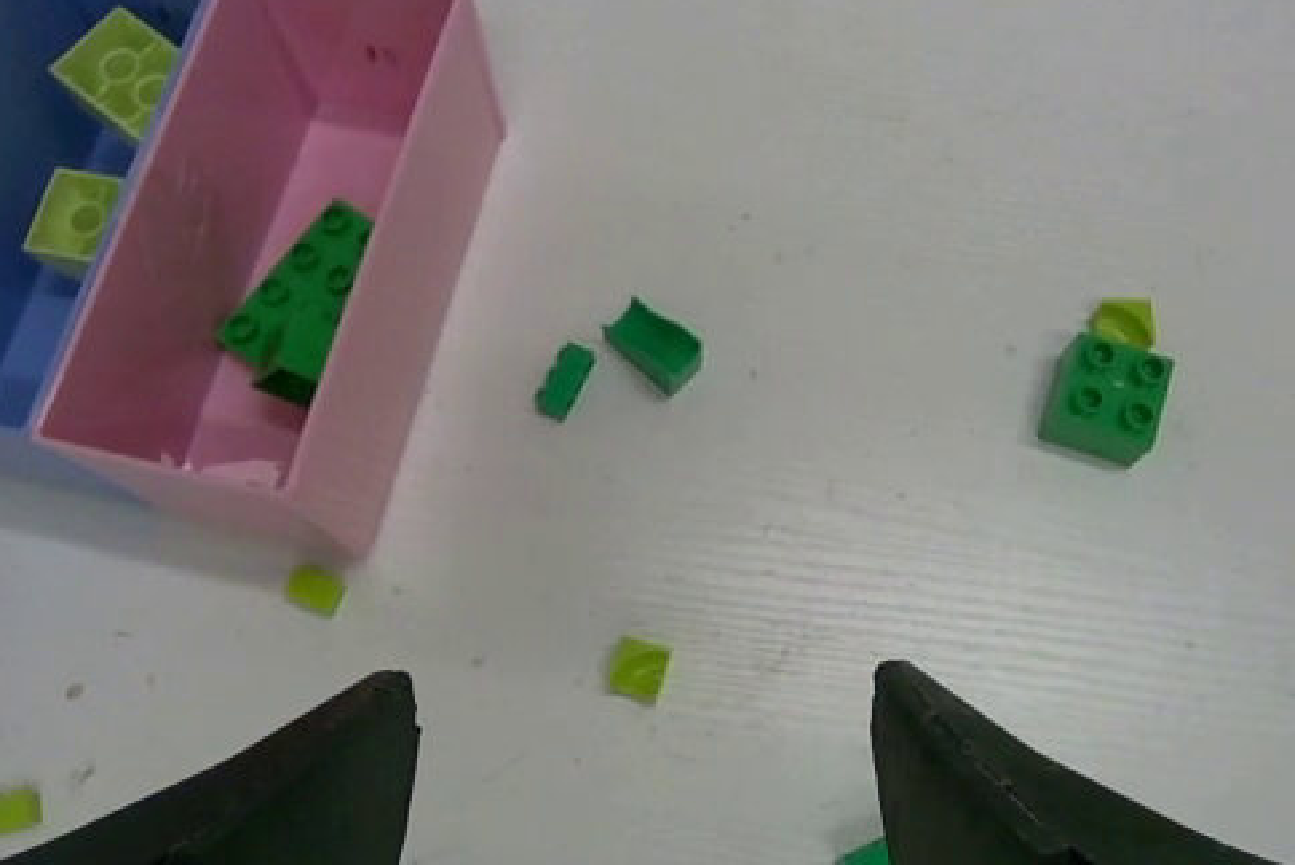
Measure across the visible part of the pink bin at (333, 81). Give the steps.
True span ≈ 9.7 cm
Opposite edges: (135, 182), (453, 284)
Apparent span = √((453 - 135)² + (284 - 182)²) = 334 px
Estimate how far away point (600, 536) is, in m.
0.343
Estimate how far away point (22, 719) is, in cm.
33.2
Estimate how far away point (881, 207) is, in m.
0.369
